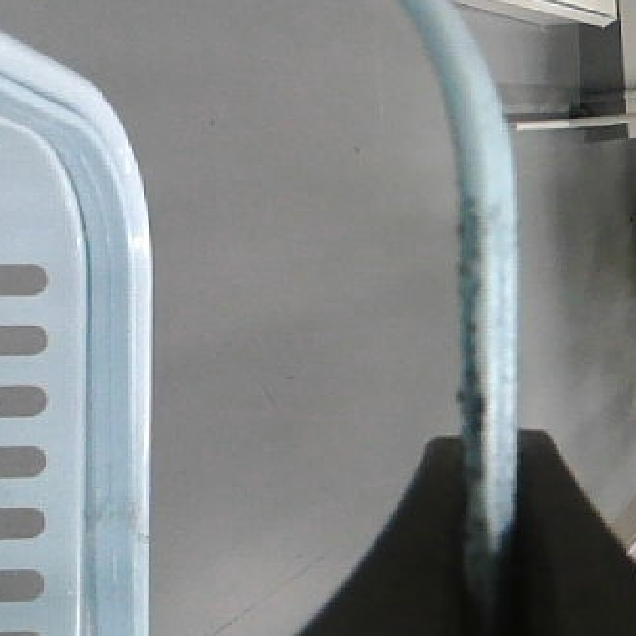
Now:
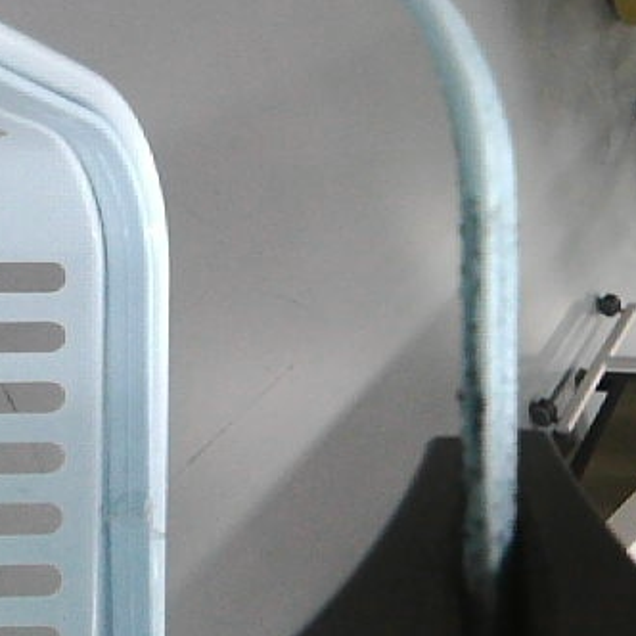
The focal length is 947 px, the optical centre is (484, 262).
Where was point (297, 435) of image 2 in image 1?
hidden
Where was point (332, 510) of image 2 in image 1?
out of view
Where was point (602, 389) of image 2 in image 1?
out of view
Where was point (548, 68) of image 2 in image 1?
[585, 322]
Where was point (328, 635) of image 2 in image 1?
on the gripper
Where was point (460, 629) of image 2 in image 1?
on the gripper
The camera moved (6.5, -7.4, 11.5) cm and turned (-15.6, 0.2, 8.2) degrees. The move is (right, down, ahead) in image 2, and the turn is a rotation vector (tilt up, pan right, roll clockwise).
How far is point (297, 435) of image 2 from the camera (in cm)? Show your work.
Match in image 1: hidden, so can't triangulate
Depth: about 141.6 cm
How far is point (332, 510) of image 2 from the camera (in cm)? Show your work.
Match in image 1: out of view, so can't triangulate
Depth: about 147.7 cm
